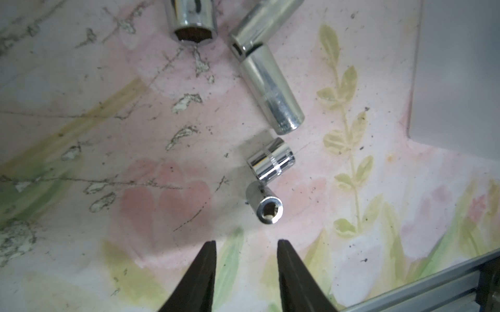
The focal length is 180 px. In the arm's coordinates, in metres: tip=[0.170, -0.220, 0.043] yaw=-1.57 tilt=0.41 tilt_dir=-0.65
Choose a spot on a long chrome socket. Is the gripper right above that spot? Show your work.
Long chrome socket: pixel (190, 14)
Spot straight below the gripper: (235, 221)
Gap right in the image ≈ -0.025 m
Gap up in the image ≈ 0.110 m
Image right, in the arm's axes = (cos(yaw), sin(yaw)) = (cos(-1.57), sin(-1.57)) = (0.001, -1.000)
Image up, in the arm's axes = (-sin(yaw), cos(yaw)) = (1.000, 0.001)
Move = gap right * image right + gap up * image up = -0.025 * (0.001, -1.000) + 0.110 * (1.000, 0.001) = (0.110, 0.025) m
Target = tip + move = (0.170, -0.220) + (0.110, 0.025) = (0.280, -0.195) m
Distance to move = sqrt(0.110^2 + 0.025^2) = 0.113 m
Lined up (within 0.02 m)? 0.113 >= 0.02, so no
